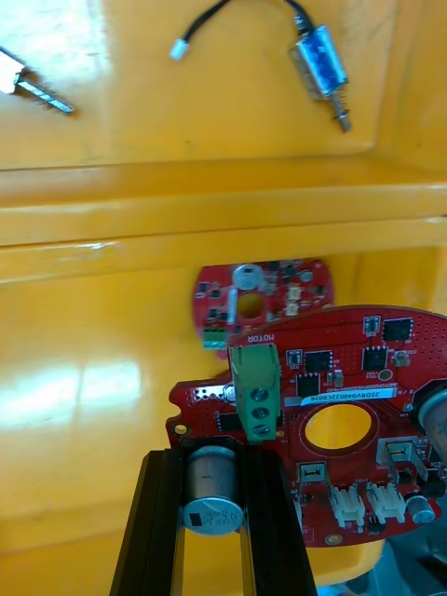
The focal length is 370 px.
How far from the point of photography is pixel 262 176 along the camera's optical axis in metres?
0.17

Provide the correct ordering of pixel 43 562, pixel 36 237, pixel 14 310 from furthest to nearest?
pixel 43 562
pixel 14 310
pixel 36 237

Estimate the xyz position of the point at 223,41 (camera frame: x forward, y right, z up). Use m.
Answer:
(0.177, 0.004, 0.121)

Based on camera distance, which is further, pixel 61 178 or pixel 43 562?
pixel 43 562

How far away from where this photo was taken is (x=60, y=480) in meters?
0.28

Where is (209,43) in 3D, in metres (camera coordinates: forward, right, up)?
(0.176, -0.003, 0.120)

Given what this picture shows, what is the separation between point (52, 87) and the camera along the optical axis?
17.3 cm

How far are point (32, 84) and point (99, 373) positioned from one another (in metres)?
0.17

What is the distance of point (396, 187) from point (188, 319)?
0.14 metres

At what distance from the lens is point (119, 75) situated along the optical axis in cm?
17.6

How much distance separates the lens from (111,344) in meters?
0.24

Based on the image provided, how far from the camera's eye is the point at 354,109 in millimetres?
201

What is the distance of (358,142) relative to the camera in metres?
0.21

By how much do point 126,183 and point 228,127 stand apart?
0.07 metres

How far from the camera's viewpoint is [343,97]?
0.20 m

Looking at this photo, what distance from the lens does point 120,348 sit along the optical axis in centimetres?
24.2

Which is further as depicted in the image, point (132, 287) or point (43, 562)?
point (43, 562)

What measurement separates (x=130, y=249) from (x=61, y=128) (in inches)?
3.33

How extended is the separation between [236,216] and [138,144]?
3.11 inches

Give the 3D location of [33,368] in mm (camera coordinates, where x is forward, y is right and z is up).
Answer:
(237, -118, -52)

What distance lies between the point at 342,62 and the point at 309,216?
9.9cm

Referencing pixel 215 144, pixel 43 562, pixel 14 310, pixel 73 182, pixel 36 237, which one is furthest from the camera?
pixel 43 562

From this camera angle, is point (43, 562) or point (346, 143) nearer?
point (346, 143)
